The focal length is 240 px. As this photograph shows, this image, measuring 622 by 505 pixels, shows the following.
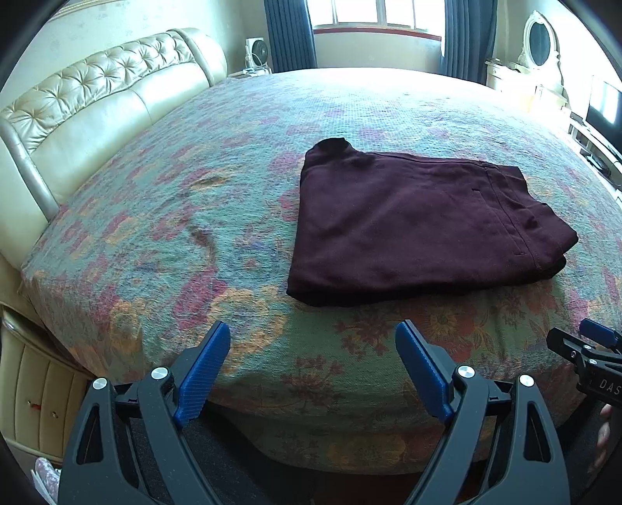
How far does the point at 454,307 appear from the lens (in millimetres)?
173

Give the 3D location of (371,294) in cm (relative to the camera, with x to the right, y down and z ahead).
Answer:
(4.3, 2.5, 17.3)

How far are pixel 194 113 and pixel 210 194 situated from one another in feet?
2.364

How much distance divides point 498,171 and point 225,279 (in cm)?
35.8

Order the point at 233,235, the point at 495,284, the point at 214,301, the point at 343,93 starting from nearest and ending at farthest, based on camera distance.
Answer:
the point at 495,284
the point at 214,301
the point at 233,235
the point at 343,93

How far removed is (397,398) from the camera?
0.472 ft

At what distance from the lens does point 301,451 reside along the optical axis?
0.591ft

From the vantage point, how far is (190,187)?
340 mm

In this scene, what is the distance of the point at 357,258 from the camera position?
18.7cm

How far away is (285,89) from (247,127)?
43.4cm

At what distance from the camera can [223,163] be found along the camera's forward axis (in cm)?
37.2

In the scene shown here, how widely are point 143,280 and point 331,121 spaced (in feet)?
1.463

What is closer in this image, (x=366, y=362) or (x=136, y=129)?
(x=366, y=362)

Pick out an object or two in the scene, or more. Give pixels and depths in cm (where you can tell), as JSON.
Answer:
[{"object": "small fan", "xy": [257, 54]}, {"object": "cream tufted headboard", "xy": [97, 105]}, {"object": "oval mirror", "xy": [539, 39]}, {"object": "floral bedspread", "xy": [194, 249], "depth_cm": 24.8}]

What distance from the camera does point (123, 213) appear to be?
13.07 inches

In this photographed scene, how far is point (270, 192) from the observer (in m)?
0.293

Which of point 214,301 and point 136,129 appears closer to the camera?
point 214,301

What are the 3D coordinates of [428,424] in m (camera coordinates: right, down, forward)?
(0.096, 0.136, 0.147)
